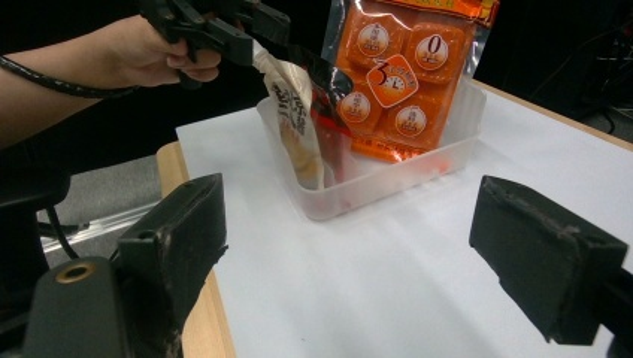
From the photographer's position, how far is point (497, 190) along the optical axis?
3.13 inches

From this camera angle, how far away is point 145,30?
11.92 inches

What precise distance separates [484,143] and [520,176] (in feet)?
0.240

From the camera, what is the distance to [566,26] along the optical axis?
122.9 centimetres

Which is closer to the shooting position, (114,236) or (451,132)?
(451,132)

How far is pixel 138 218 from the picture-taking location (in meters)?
1.344

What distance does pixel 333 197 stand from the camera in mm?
323

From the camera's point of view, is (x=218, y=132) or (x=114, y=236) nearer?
(x=218, y=132)

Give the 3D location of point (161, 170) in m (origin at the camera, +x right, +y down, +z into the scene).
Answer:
(-0.230, -0.011, 0.484)

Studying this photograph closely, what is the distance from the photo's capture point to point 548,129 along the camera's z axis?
1.463ft

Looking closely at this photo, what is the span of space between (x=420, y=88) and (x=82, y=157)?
156.7cm

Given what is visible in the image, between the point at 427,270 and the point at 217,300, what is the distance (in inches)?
7.46

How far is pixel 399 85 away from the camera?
14.97 inches

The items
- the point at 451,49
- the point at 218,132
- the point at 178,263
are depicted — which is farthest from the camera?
the point at 218,132

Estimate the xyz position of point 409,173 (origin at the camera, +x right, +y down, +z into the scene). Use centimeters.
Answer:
(10.2, -0.5, 35.2)

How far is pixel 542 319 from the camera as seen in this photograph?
0.217ft

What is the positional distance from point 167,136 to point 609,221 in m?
1.553
